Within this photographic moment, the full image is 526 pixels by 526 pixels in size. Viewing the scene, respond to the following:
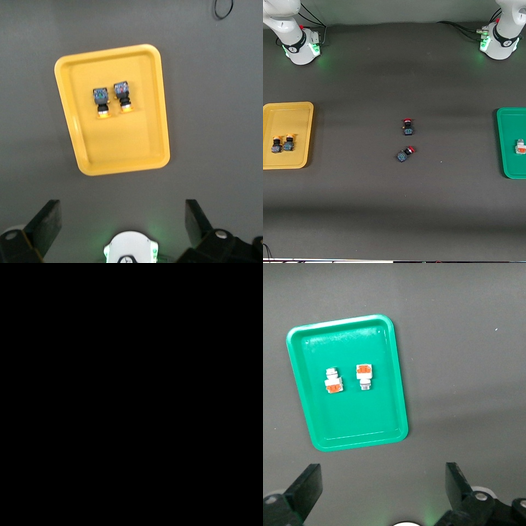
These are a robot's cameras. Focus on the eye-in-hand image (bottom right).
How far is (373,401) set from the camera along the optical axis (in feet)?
1.90

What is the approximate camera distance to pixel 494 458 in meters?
0.62

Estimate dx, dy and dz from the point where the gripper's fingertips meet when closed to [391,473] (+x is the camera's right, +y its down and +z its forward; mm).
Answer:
(-1, 170, 465)

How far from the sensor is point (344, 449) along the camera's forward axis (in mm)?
584

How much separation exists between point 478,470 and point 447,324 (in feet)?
1.42

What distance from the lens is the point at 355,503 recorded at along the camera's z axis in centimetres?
65.2

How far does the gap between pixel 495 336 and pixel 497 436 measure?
10.92 inches

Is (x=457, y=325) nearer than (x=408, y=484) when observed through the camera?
Yes

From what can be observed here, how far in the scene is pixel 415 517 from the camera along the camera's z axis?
663mm

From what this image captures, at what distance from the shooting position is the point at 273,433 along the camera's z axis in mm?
600

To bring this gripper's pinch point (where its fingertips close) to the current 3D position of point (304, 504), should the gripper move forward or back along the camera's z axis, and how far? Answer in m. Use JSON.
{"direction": "back", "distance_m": 0.041}

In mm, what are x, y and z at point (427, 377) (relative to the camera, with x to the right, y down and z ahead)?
(88, -44, 565)

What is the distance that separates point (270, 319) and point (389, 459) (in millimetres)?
487

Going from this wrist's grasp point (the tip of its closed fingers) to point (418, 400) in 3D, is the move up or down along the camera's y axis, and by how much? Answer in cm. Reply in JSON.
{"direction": "up", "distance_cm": 4.7}

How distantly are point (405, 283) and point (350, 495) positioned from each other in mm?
615

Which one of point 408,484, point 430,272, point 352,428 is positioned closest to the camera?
point 430,272

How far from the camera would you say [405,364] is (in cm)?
55.8

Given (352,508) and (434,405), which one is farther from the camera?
(352,508)

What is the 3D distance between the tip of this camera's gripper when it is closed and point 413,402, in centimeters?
42.3

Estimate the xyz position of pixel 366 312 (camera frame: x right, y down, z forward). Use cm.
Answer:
(-6.9, -20.3, 52.9)

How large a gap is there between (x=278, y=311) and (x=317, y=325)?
110 millimetres

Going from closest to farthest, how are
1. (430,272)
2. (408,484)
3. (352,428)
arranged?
(430,272) < (352,428) < (408,484)

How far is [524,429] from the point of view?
1.964 feet

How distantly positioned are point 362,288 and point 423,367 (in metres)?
0.24

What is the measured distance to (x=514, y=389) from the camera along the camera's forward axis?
573 mm

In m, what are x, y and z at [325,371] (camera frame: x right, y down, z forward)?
(-0.180, -0.061, 0.559)

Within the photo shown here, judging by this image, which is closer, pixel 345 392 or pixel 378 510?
pixel 345 392
